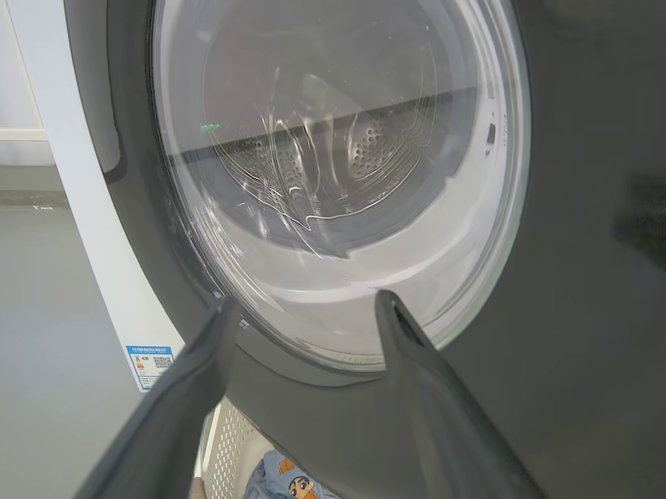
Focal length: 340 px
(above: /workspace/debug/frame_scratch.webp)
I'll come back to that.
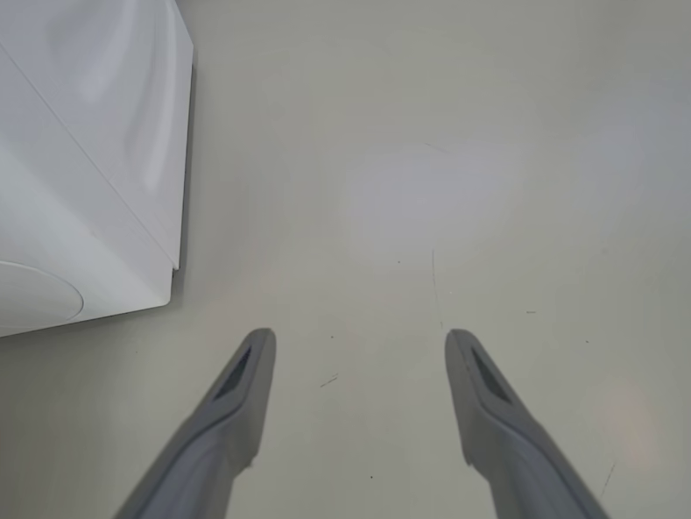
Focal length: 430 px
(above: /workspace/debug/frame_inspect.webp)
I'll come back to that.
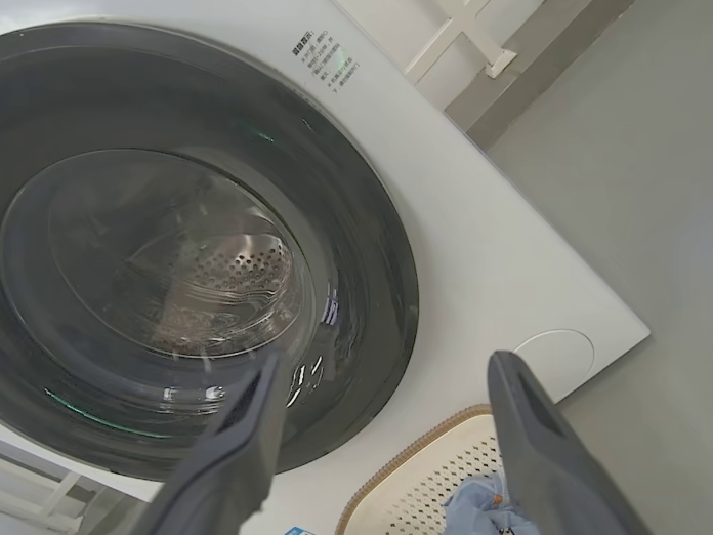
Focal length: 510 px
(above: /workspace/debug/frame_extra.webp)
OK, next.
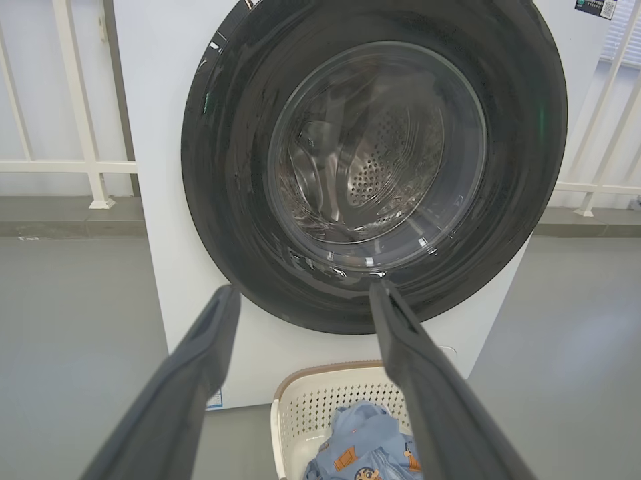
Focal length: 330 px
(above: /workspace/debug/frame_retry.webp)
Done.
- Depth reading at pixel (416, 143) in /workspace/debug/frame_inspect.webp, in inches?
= 20.3
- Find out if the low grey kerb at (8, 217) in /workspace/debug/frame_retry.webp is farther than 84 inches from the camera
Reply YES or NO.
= NO
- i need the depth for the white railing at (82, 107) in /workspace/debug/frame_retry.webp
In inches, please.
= 39.3
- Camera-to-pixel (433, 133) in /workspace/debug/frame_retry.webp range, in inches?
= 17.8
